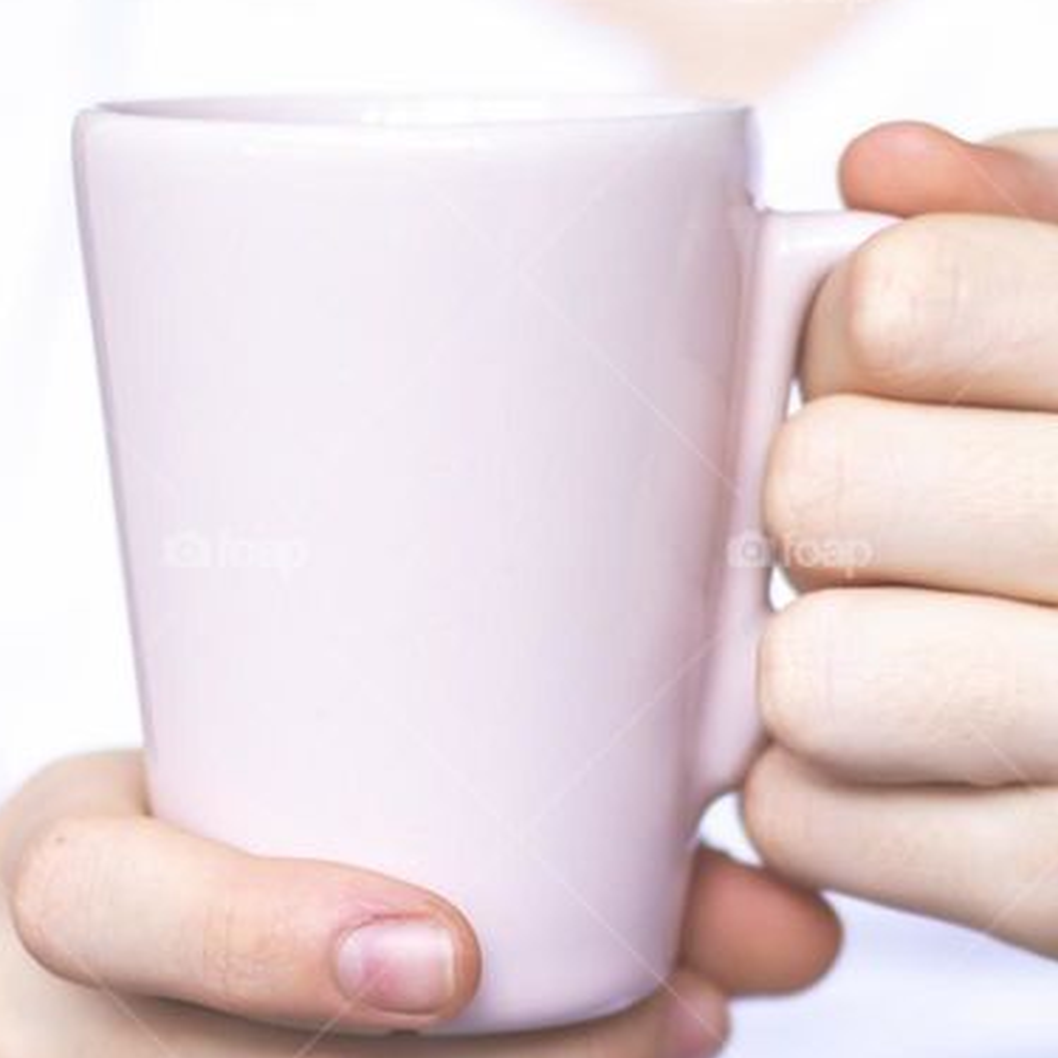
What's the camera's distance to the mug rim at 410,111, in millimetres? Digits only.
505
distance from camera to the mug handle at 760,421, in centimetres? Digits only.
48.1
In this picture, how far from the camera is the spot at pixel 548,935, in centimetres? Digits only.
47.3
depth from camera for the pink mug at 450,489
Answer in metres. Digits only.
0.449
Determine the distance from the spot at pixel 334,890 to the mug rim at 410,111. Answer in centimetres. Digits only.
10.8
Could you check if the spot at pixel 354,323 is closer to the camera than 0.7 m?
Yes.
